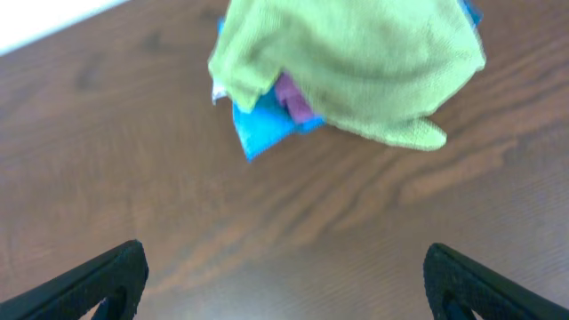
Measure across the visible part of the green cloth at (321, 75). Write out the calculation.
Actual size ≈ 21.1 cm
Edges: (212, 75), (472, 75)
Size in pixels = 472 - 212 = 260 px
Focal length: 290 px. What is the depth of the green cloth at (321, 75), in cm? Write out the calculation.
Depth = focal length * actual size / size in pixels = 290 * 21.1 / 260 = 23.5 cm
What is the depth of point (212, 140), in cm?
30.1
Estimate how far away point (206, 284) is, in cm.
27.2
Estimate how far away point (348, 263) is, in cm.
25.7
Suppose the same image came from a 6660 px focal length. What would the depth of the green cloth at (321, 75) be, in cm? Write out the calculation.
Depth = focal length * actual size / size in pixels = 6660 * 21.1 / 260 = 540.5 cm
